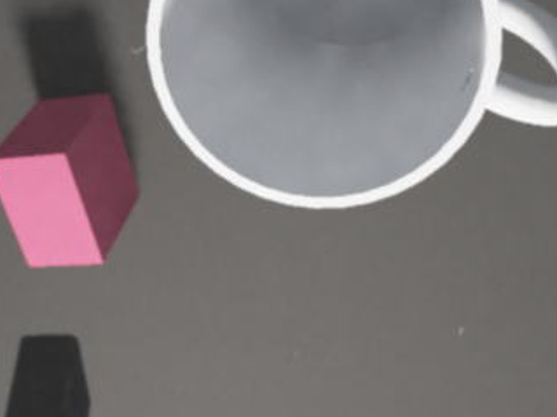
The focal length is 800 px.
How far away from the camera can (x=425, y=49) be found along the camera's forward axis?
0.923 ft

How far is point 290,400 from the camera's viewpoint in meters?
0.429

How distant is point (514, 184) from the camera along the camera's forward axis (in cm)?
33.9

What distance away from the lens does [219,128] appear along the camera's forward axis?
234 mm

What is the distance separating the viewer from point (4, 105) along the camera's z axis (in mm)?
356

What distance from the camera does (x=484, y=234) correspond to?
0.354m

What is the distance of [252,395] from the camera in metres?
0.432

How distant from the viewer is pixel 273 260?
380 mm
